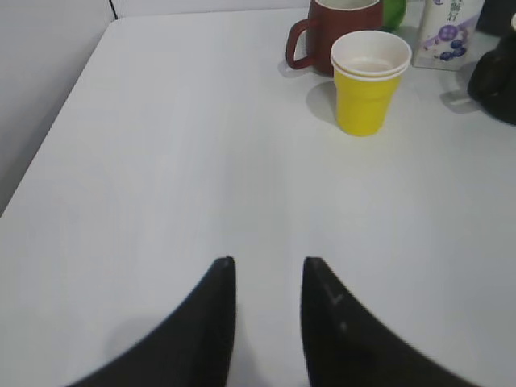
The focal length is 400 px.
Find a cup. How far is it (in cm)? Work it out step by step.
Pixel: (366, 97)
Opposite edges: (333, 67), (393, 94)
Size in pixels = √((393 - 333)² + (94 - 67)²) = 66 px
Real size ≈ 6.2 cm
Depth = focal length · real size / size in pixels = 400 · 6.2 / 66 = 37.6 cm
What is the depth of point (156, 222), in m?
0.349
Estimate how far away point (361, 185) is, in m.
0.362
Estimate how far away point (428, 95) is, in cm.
44.7
